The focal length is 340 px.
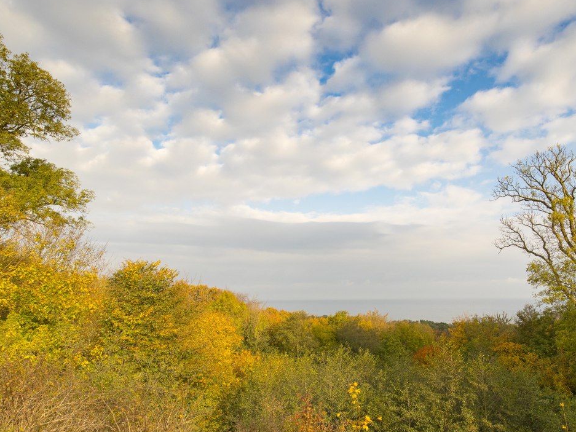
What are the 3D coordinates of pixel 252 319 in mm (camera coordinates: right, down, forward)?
(-3443, 11660, 38938)

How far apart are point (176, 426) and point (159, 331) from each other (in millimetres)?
12129

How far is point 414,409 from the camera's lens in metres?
10.4

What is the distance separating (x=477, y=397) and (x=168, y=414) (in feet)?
31.0

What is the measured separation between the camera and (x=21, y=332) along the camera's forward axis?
13.0 meters

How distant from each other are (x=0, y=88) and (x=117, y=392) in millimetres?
14771

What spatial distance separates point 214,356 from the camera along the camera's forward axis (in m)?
20.3

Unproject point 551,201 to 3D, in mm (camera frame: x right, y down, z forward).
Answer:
(13805, -741, 15778)

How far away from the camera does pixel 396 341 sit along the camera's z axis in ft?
126

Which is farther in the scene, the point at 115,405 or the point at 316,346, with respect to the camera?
the point at 316,346

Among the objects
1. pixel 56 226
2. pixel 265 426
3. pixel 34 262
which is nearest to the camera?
pixel 265 426

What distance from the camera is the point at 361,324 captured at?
44510mm

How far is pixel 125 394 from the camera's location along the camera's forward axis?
8.82m

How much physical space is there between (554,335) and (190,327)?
2677cm

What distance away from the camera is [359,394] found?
1210cm

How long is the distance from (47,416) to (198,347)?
537 inches

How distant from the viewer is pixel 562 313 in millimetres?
19554

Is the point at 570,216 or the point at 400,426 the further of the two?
the point at 570,216

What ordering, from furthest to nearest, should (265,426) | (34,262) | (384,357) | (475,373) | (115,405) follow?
(384,357) → (34,262) → (475,373) → (265,426) → (115,405)

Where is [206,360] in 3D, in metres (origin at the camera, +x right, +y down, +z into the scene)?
(-4.22, 7.98, 19.43)

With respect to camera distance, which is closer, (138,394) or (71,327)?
(138,394)

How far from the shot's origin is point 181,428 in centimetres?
718

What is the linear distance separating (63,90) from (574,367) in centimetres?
3162
